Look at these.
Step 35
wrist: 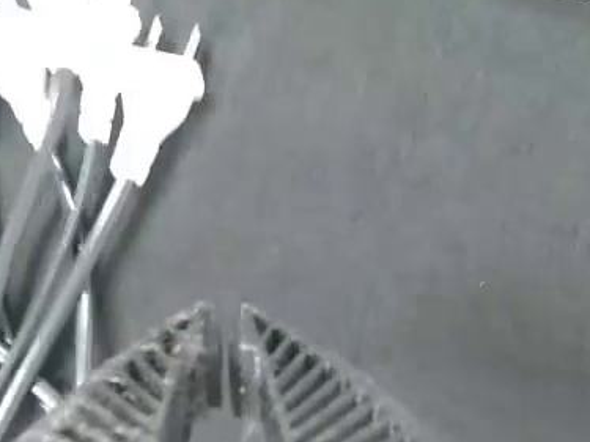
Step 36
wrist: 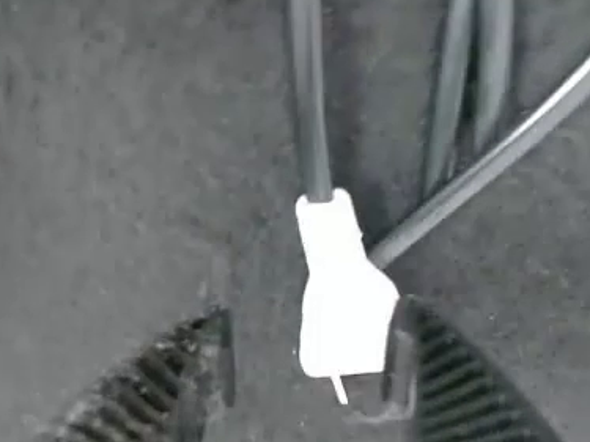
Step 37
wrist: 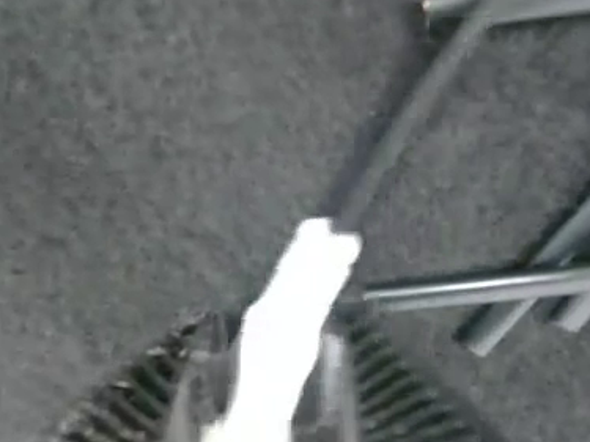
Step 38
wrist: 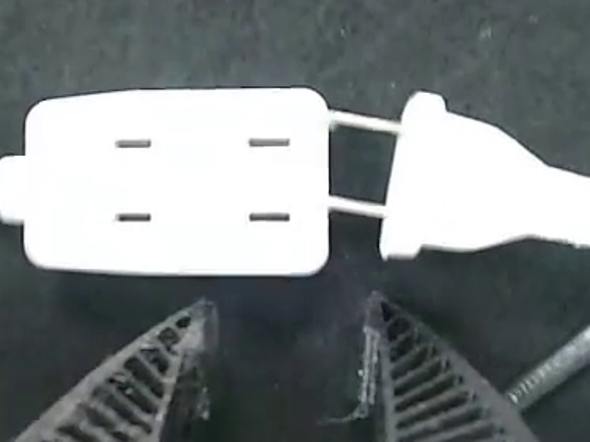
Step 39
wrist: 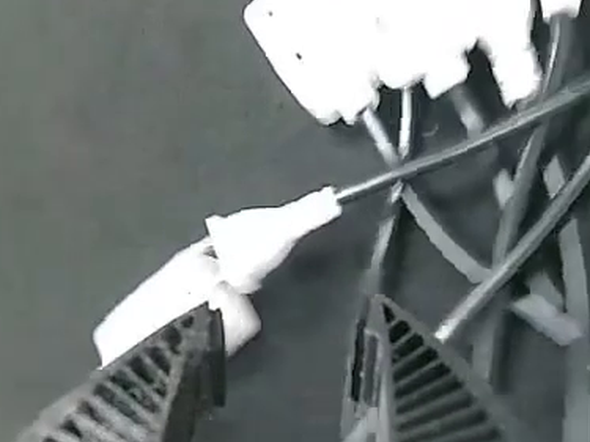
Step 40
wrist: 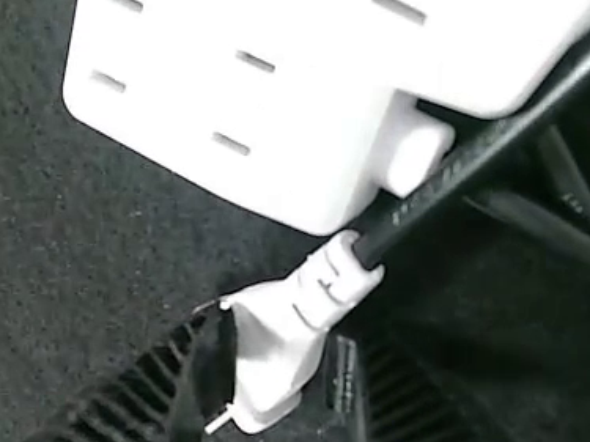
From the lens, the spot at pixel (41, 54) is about 12.5 centimetres away.
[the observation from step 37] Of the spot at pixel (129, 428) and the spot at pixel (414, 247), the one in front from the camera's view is the spot at pixel (129, 428).
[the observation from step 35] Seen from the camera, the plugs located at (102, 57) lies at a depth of 21.6 centimetres.
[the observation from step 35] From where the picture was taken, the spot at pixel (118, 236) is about 21.4 centimetres away.
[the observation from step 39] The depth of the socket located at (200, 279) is 23.0 centimetres.
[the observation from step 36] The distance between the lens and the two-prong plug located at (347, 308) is 13.2 centimetres.
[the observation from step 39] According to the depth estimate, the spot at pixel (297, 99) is 25.5 centimetres from the camera.
